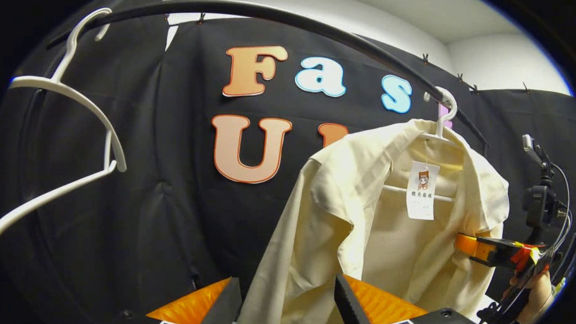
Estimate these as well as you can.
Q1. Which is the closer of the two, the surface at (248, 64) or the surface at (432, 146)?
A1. surface at (432, 146)

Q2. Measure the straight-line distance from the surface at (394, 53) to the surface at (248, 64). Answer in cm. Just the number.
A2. 80.9

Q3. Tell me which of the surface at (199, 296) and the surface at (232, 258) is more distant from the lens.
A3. surface at (232, 258)

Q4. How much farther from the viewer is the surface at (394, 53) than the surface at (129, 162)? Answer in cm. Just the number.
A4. 30.2

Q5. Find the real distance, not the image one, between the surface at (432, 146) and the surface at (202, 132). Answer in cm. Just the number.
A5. 84.4

